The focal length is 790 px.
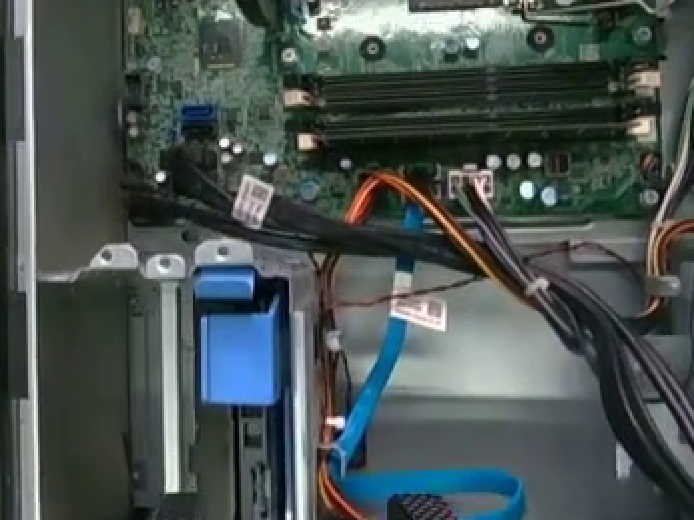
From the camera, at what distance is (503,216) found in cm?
37.0

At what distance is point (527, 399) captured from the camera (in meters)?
0.39

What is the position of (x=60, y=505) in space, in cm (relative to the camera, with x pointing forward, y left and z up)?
(28.3, 10.5, -9.0)

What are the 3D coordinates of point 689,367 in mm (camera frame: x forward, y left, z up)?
(294, -119, -37)

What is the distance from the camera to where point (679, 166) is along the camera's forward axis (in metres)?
0.36

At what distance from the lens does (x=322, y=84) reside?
36.2 cm

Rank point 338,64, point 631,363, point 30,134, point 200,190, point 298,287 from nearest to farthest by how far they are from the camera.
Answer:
point 30,134, point 298,287, point 631,363, point 200,190, point 338,64

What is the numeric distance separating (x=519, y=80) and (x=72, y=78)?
0.20 m

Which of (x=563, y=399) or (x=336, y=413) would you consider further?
(x=563, y=399)

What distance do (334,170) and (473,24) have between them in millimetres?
92

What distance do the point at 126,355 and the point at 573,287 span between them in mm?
210

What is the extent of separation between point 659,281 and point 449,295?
9.2cm

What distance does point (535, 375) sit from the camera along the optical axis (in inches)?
15.23

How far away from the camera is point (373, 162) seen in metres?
0.36

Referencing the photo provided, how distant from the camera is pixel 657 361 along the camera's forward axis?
0.964 feet

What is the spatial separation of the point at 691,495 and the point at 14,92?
0.24 metres

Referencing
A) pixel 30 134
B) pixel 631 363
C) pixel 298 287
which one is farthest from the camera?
pixel 631 363

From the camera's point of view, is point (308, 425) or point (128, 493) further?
point (128, 493)

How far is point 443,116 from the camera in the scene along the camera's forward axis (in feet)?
1.19

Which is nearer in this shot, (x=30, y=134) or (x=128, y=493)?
(x=30, y=134)

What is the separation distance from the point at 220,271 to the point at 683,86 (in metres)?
0.25

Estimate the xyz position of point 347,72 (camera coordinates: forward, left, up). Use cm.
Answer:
(37.0, 0.0, 8.8)

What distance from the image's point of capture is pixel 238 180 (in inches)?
14.66
